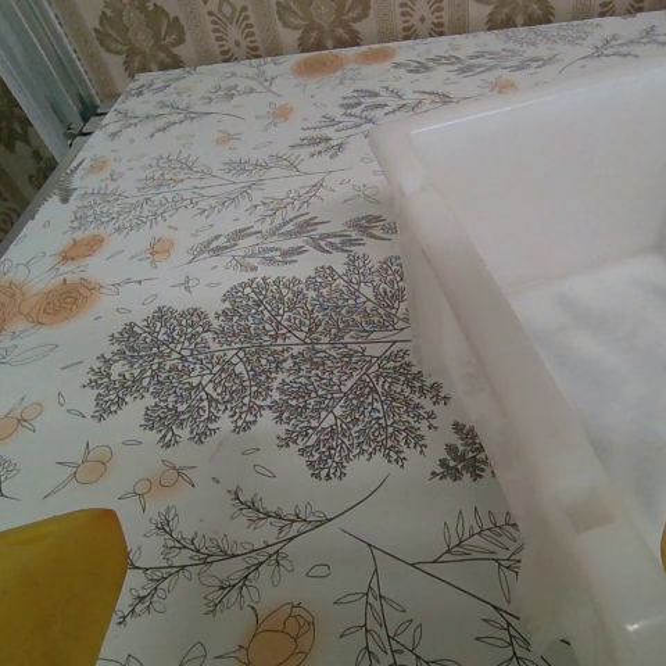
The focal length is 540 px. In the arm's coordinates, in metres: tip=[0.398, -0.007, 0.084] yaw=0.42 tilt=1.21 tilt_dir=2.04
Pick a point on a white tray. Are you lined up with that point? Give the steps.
White tray: at (613, 228)
Going straight down, the gripper lands at: (423, 636)
Gap right in the image ~ 0.083 m
Gap up in the image ~ 0.134 m
Image right, in the arm's axes = (cos(yaw), sin(yaw)) = (cos(0.42), sin(0.42)) = (0.913, 0.408)
Image up, in the arm's axes = (-sin(yaw), cos(yaw)) = (-0.408, 0.913)
Move = gap right * image right + gap up * image up = 0.083 * (0.913, 0.408) + 0.134 * (-0.408, 0.913) = (0.021, 0.156) m
Goal = tip + move = (0.398, -0.007) + (0.021, 0.156) = (0.419, 0.149) m
Distance to move = sqrt(0.021**2 + 0.156**2) = 0.157 m
Lined up (within 0.02 m)? 0.157 >= 0.02, so no
